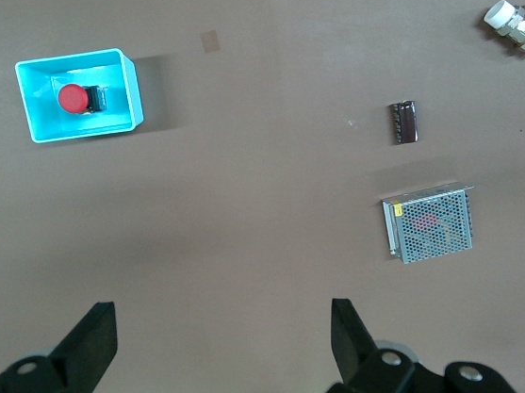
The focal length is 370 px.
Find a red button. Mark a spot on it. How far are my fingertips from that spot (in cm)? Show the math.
Where the fingertips would meet: pixel (226, 309), depth ≈ 16.4 cm
Red button: pixel (73, 98), depth ≈ 47.5 cm
Ahead = object depth − fingertip depth = 47.5 − 16.4 = 31.1 cm
Right of the fingertips ≈ -22.0 cm
Down from the fingertips ≈ -15.7 cm
Distance = √(ahead² + right² + down²) = √(31.1² + (-22.0)² + (-15.7)²) = 41.2 cm
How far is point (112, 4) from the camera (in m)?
0.531
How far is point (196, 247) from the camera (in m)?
0.598
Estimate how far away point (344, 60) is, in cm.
54.8
